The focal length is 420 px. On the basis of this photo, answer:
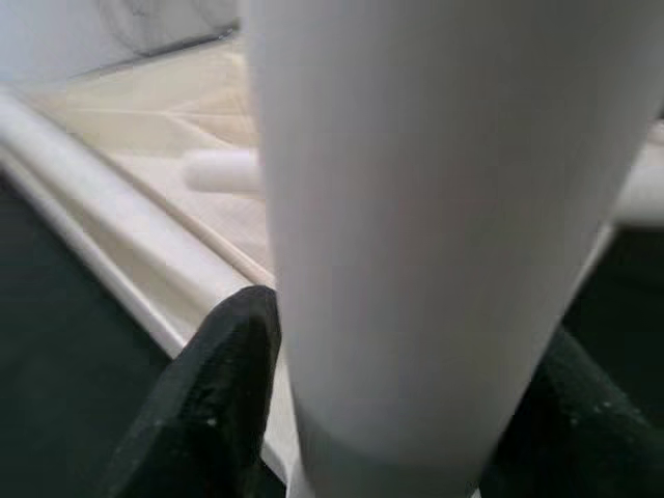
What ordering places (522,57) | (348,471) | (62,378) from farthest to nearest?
(62,378)
(348,471)
(522,57)

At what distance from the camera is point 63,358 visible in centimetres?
22.0

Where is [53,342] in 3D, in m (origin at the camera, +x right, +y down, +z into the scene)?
(-0.152, 0.054, 0.227)

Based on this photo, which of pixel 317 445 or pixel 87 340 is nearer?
pixel 317 445

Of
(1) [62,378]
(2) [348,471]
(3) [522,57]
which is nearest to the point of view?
(3) [522,57]

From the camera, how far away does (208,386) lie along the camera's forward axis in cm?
6.2

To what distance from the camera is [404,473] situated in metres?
0.062

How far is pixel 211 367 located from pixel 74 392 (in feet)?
0.611

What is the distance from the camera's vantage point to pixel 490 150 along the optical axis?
0.045 metres

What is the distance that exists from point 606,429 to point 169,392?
61 mm

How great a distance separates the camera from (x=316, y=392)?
0.206ft

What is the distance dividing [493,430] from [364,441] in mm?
19

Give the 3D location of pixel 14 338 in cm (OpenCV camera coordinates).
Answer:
(-17.4, 5.2, 22.8)

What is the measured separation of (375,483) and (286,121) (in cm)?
5.4

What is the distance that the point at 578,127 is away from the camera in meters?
0.045

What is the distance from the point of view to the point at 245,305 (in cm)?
7.9

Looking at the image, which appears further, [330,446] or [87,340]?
[87,340]

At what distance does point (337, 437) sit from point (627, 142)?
2.20 inches

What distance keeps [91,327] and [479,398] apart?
0.234 m

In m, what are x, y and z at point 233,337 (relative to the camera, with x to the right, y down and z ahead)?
(-0.016, 0.016, 0.070)

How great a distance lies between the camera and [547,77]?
4.1 centimetres

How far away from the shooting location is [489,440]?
63mm
